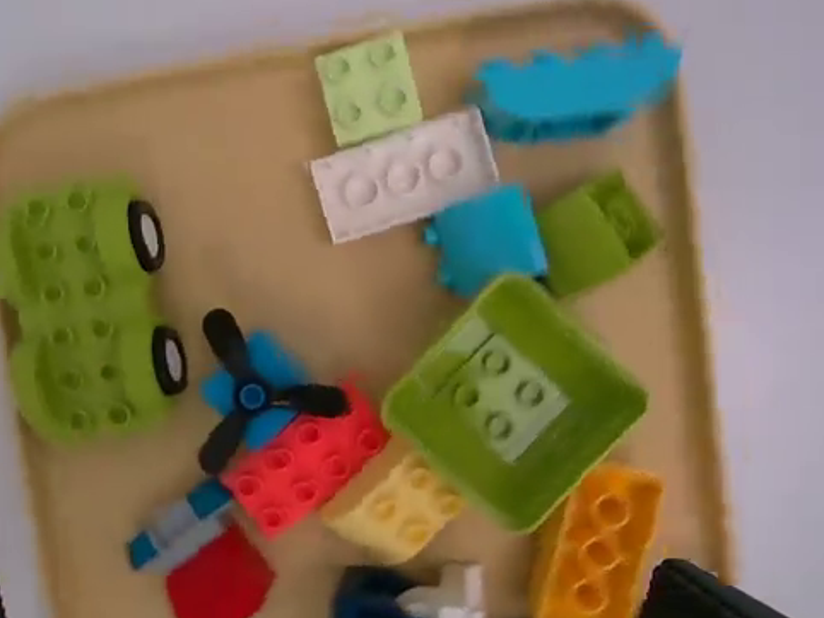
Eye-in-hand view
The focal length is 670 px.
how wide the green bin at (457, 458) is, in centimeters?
I'd say 6.6 cm.
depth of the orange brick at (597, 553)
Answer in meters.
Looks like 0.244 m.
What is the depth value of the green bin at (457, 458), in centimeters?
Depth: 23.1 cm.
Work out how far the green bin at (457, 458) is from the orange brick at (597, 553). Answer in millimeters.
approx 68 mm
